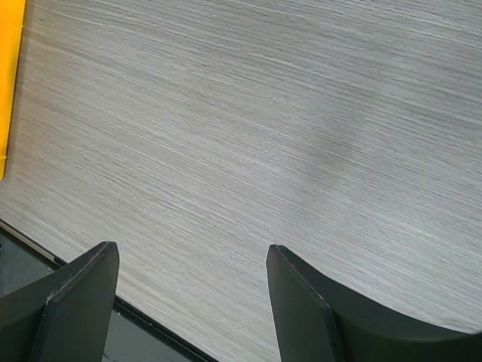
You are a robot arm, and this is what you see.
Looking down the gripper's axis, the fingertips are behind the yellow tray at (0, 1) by 12.5 inches.
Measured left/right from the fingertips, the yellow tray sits 7.6 inches left.
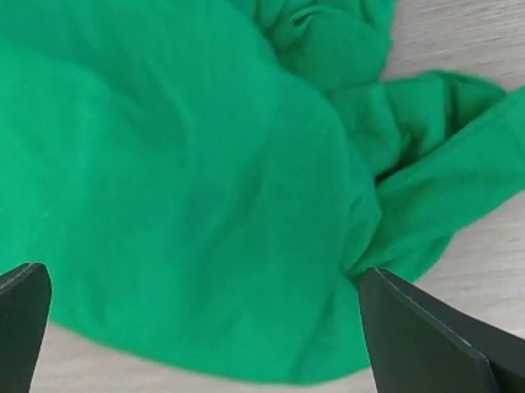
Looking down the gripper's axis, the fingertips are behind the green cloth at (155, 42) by 8.2 inches.
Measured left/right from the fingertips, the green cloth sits 1.2 inches left.
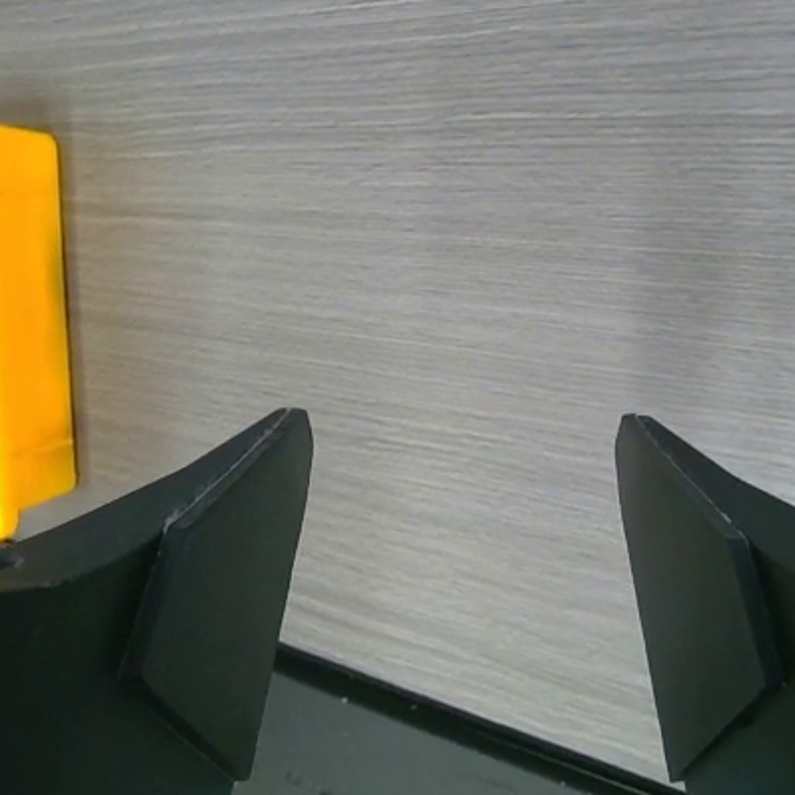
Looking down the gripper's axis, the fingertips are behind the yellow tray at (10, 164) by 10.4 inches.
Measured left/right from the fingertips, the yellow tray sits 10.0 inches left.
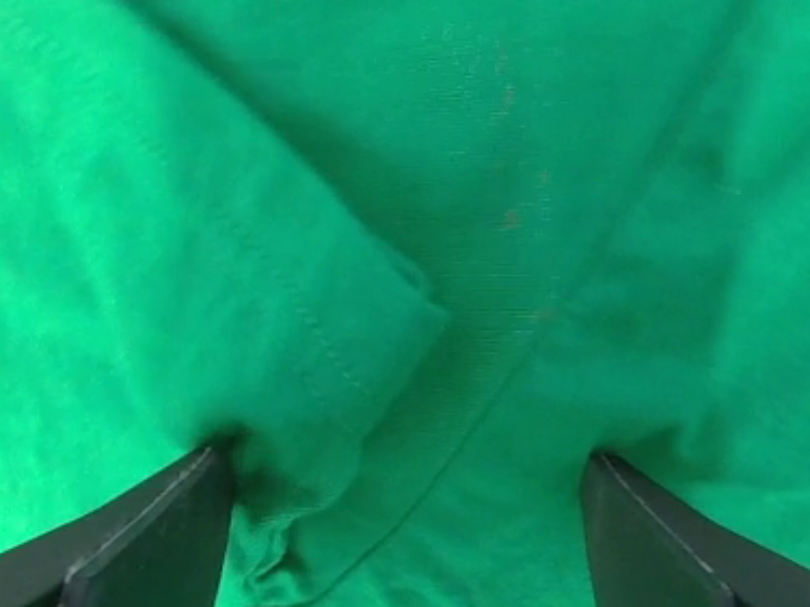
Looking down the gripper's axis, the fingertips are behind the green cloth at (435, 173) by 1.2 inches.
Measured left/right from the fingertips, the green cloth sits 0.2 inches right.
